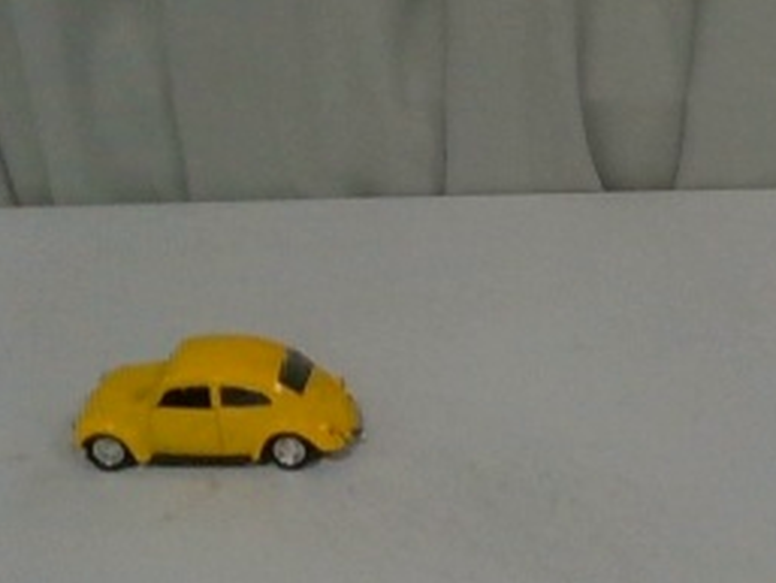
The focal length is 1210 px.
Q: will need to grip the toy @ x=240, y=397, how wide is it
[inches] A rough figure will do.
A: 2 inches
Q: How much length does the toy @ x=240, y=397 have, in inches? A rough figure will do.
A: 4 inches
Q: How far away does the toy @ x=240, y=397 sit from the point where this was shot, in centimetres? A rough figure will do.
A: 50 centimetres
